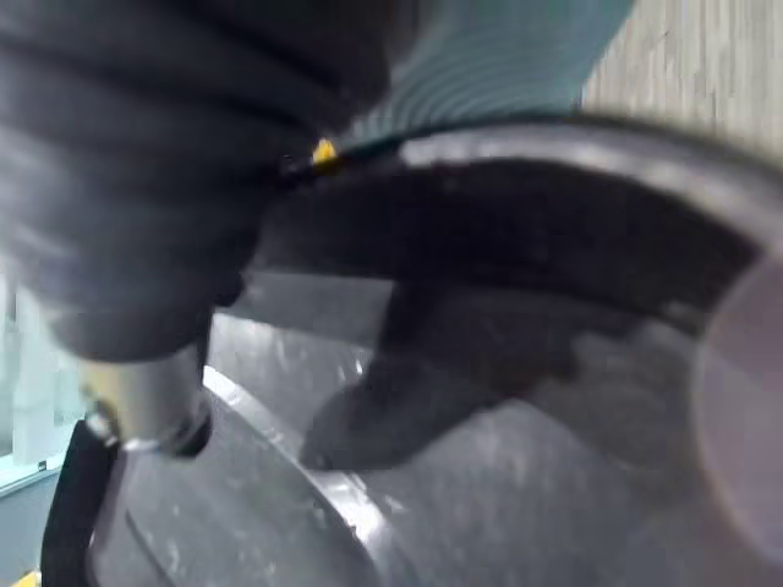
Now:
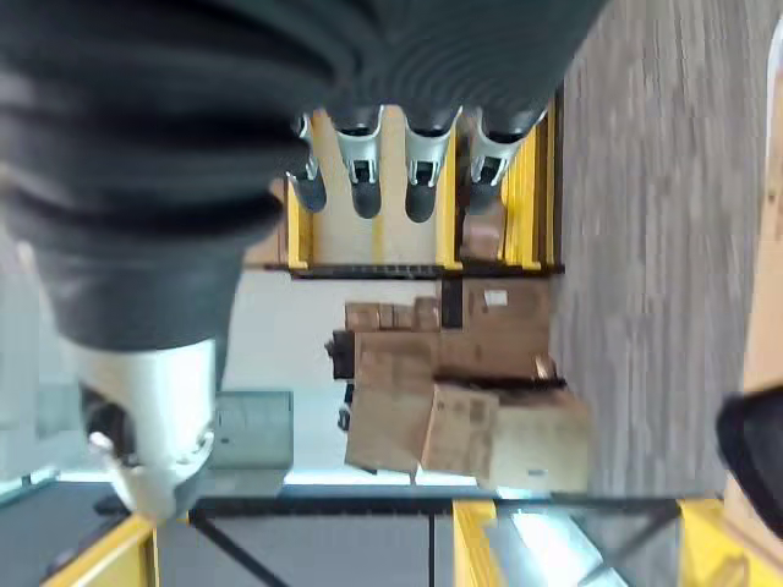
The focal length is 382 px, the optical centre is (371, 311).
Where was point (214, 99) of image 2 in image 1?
on the gripper
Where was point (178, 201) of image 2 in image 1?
on the gripper
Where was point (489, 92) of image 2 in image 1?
on the gripper
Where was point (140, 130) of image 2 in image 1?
on the gripper
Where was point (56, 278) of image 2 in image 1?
moved
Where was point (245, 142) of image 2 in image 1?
on the gripper
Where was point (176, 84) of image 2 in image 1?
on the gripper
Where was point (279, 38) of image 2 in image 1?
on the gripper
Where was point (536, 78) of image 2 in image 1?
on the gripper
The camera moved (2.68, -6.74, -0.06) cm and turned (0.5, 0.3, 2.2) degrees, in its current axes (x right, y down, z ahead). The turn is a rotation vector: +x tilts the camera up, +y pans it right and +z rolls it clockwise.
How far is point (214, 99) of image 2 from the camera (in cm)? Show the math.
Same point in image 1: it moves with the camera, so can't triangulate
Estimated depth ≈ 6.4 cm
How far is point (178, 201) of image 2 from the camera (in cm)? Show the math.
Same point in image 1: it moves with the camera, so can't triangulate
Estimated depth ≈ 7.1 cm
